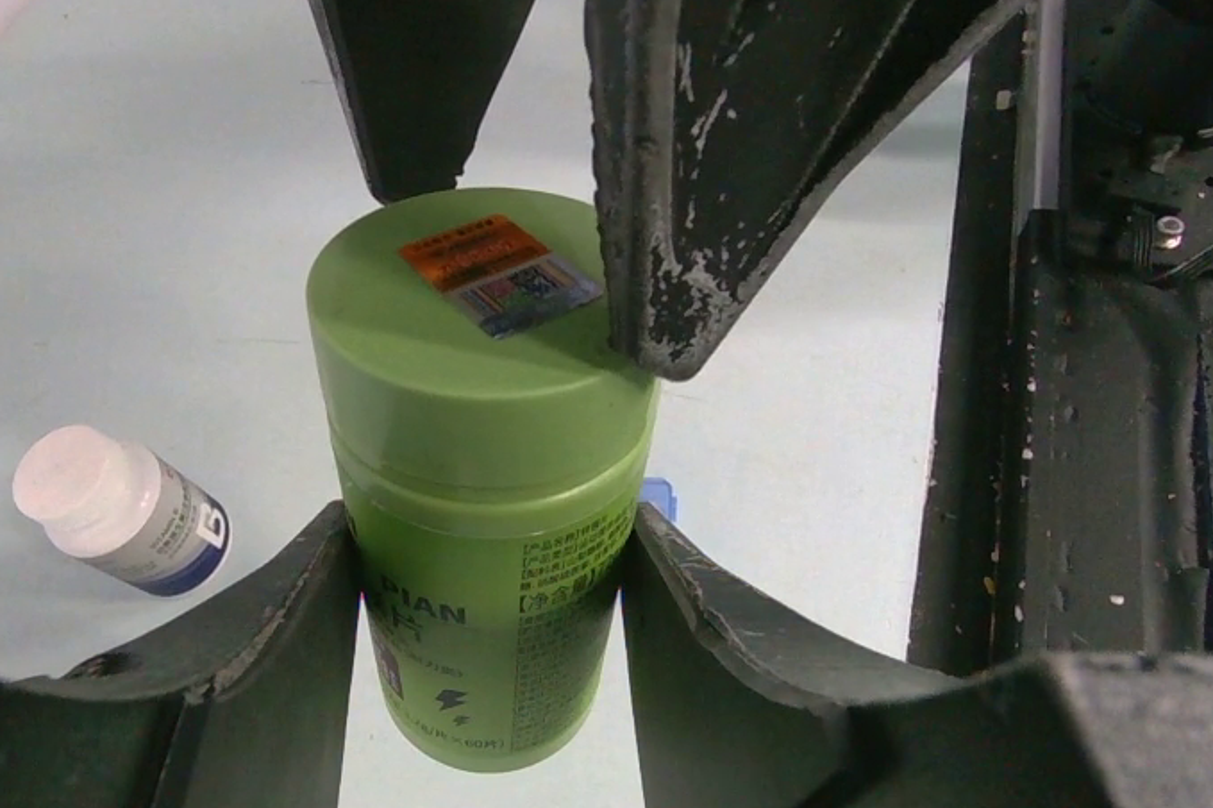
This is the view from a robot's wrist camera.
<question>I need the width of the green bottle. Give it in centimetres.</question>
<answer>In reality, the green bottle is 4.4 cm wide.</answer>
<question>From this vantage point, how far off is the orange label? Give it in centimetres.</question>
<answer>The range from the camera to the orange label is 10.6 cm.</answer>
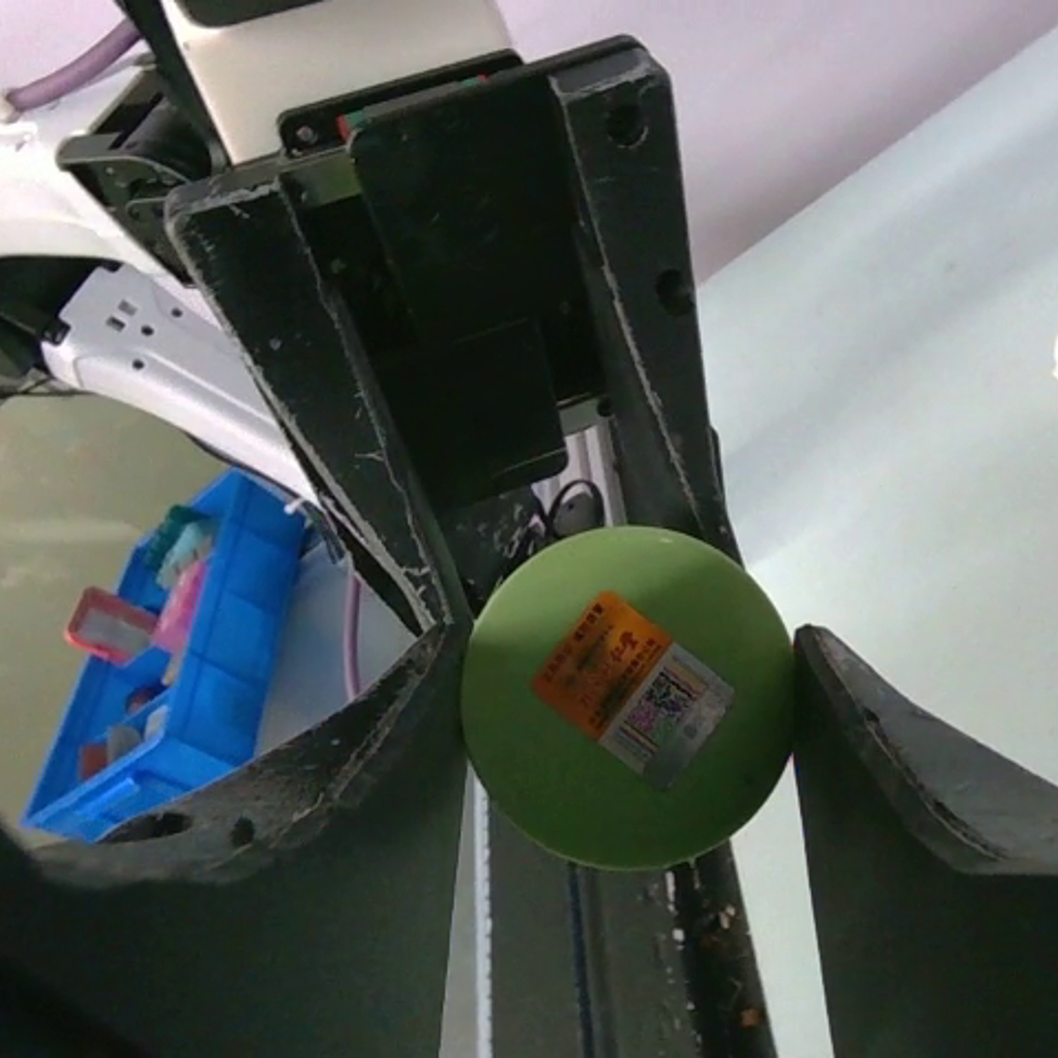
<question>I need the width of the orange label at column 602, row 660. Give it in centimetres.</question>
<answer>In reality, the orange label at column 602, row 660 is 1.2 cm wide.</answer>
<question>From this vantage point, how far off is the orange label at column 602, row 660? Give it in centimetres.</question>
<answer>The range from the camera to the orange label at column 602, row 660 is 13.4 cm.</answer>
